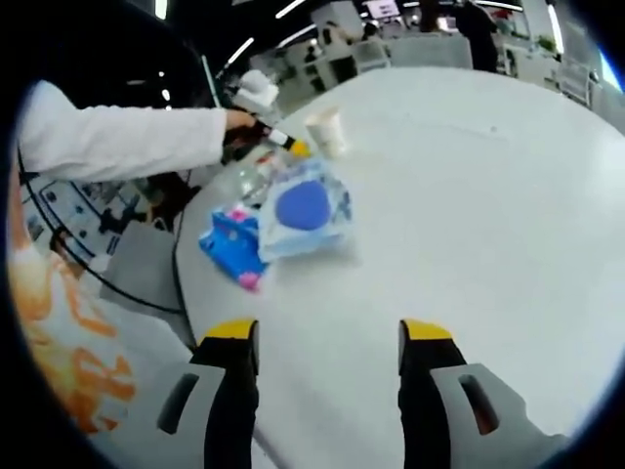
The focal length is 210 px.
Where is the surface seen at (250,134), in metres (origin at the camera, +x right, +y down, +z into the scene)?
(-0.129, -0.169, 0.327)

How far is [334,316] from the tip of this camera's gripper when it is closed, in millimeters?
75

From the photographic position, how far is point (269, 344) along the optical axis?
0.657 feet

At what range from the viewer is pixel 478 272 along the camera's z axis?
0.16 metres

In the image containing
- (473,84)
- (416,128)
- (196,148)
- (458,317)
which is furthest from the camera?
(473,84)

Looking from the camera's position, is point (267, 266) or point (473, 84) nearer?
point (267, 266)

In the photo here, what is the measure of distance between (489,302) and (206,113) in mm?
440

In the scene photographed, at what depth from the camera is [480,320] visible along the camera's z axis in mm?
130

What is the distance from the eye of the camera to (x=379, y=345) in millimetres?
160

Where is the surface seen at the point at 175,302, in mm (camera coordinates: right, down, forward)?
(-288, 144, 310)

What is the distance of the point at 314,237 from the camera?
23.7 centimetres

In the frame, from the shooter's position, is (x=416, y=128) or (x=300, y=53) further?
(x=300, y=53)

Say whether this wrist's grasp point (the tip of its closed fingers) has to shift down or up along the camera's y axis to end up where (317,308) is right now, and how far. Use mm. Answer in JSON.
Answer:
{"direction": "down", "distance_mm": 29}

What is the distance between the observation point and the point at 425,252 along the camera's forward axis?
19.6 cm

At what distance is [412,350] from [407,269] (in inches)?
5.24

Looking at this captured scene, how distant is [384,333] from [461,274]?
0.307 ft

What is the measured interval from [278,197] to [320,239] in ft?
0.40

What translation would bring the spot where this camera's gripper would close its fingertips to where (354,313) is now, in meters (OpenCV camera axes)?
(0.020, 0.027, 0.061)

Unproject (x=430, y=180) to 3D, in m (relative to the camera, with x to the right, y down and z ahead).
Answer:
(0.146, -0.066, 0.250)

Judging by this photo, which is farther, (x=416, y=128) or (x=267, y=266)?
(x=416, y=128)

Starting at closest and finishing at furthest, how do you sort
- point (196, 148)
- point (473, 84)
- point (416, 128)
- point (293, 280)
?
point (293, 280)
point (196, 148)
point (416, 128)
point (473, 84)

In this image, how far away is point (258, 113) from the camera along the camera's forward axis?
302 millimetres

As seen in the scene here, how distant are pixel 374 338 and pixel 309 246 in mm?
117

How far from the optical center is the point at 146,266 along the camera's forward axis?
13.03 inches

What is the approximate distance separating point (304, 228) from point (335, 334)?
132 mm

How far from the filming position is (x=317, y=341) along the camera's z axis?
0.18 m

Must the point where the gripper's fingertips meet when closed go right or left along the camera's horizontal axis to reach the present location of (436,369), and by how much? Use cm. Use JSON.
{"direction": "right", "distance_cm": 3.0}
